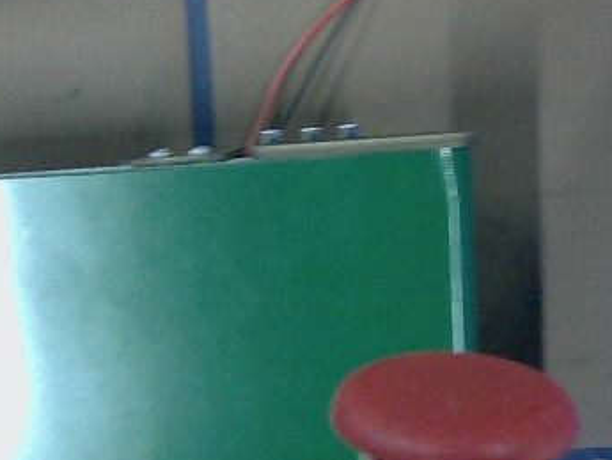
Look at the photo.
| far object pixel (105, 82) vs pixel (314, 182) | pixel (105, 82) |
| sensor-to-pixel (80, 32) distance (cm) | 37.3 |
| pixel (446, 126) camera distance (cm) | 36.4 |
| distance camera to pixel (345, 169) (cm) | 30.2 |
| pixel (110, 450) depth (cm) | 32.8 |
| pixel (20, 359) depth (from camera) (cm) | 32.5 |
| line length pixel (80, 32) to pixel (20, 359) (cm) | 14.4 |
